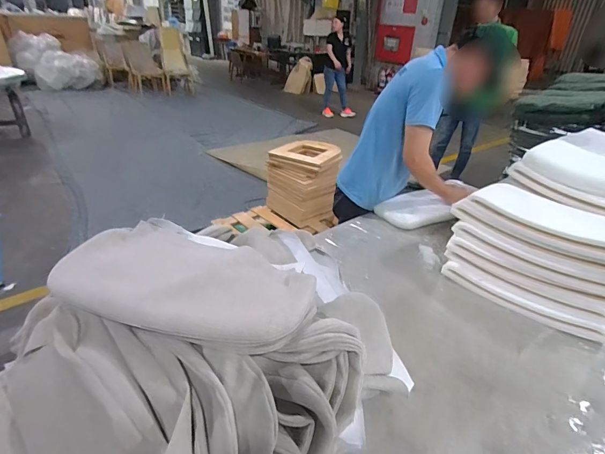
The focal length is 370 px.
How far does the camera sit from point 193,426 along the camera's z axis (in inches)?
18.94

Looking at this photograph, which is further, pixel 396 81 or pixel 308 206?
pixel 308 206

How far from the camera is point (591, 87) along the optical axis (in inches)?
88.98

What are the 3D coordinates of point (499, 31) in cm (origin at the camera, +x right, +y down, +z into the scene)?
(71.5, -70.7, 133.7)

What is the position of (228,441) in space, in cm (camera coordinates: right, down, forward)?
(-9.1, 26.4, 45.3)

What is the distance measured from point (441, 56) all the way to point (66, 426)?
1490mm

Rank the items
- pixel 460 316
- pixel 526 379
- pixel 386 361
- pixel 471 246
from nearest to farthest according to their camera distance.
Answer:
pixel 386 361 → pixel 526 379 → pixel 460 316 → pixel 471 246

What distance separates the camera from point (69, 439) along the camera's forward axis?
1.827 ft

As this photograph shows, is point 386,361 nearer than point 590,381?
Yes

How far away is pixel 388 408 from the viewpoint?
2.650 feet

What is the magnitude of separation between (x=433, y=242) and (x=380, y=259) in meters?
0.23

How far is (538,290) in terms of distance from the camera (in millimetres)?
1027

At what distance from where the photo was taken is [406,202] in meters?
1.57

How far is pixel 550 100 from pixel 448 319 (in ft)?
5.50

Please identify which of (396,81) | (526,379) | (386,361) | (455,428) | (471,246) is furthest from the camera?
(396,81)

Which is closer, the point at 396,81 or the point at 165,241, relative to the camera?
the point at 165,241

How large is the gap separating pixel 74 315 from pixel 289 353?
35.7cm

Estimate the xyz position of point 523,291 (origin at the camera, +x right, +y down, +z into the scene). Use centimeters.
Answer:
(63.5, 18.5, 105.8)

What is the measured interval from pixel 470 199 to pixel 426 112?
0.36 meters

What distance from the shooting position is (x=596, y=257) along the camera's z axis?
3.011 feet

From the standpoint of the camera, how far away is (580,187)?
1.13 m

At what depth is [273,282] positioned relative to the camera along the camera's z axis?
0.66 m

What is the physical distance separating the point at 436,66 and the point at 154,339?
4.056 feet
